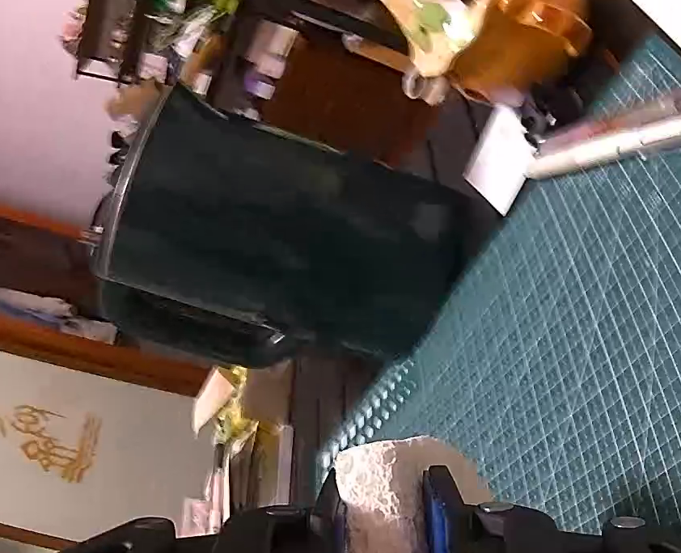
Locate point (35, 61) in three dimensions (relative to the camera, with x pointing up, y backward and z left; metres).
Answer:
(0.942, -2.229, 1.305)

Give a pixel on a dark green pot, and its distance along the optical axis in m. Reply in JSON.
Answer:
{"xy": [272, 255], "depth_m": 0.387}

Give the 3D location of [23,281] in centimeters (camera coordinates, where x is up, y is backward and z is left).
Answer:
(1.1, -284.9, 165.9)

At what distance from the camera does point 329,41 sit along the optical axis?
1.907 metres

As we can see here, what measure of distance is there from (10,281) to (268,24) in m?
1.941

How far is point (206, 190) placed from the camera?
36.9 cm

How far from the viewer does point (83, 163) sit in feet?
8.335

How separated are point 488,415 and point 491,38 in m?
0.206

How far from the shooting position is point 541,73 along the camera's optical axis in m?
0.315

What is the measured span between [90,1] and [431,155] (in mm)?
2013

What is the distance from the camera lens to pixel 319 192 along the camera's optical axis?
38.9 cm

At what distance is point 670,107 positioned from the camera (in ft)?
0.747

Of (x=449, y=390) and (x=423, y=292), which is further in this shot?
(x=423, y=292)

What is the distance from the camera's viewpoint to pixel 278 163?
0.385m

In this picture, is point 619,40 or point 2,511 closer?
point 619,40

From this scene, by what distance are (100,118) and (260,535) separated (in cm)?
262.8

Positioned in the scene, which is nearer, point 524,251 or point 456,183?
point 524,251

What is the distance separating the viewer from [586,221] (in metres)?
0.279
